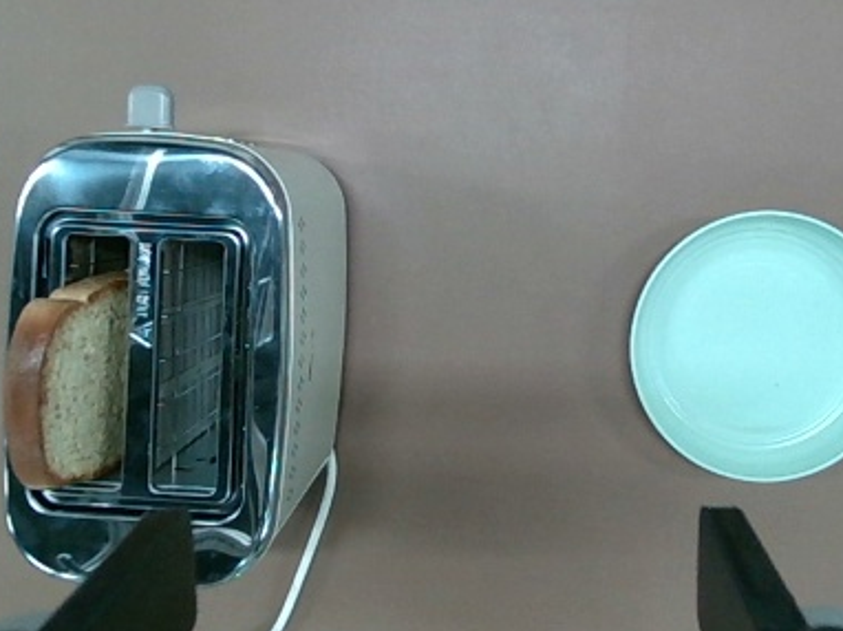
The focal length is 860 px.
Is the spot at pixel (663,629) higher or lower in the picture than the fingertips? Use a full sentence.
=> In the picture, the spot at pixel (663,629) appears lower than the fingertips.
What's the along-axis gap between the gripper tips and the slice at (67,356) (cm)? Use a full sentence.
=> Depth-wise, along the approach, the slice at (67,356) lies in front of the fingers by 26.5 centimeters.
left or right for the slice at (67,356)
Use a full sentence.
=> Relative to the end effector, the slice at (67,356) falls on the left.
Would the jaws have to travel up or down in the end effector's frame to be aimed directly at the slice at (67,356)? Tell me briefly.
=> You'd move down.
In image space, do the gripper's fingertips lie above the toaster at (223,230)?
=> No.
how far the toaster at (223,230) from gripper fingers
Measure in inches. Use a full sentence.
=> Distance from the claw tips to the toaster at (223,230) is estimated at 13.0 inches.
